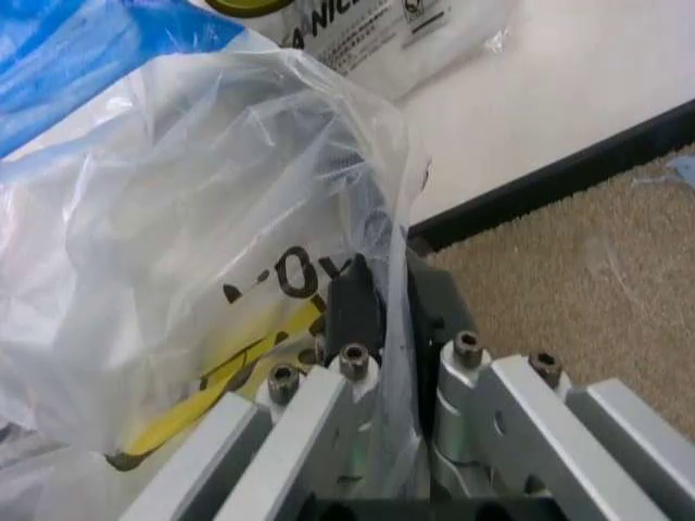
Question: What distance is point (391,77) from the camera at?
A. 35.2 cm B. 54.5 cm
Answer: A

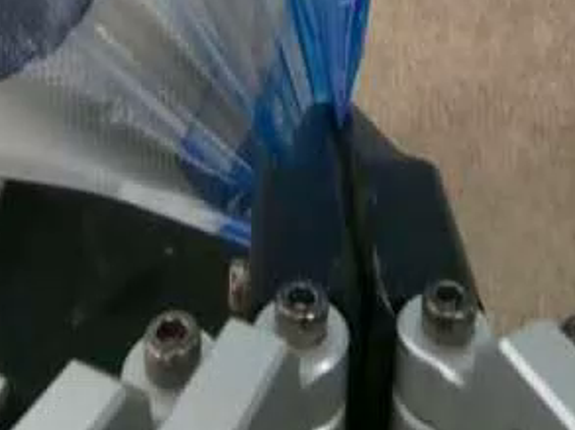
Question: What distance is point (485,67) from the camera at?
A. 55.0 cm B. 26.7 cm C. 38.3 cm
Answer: A

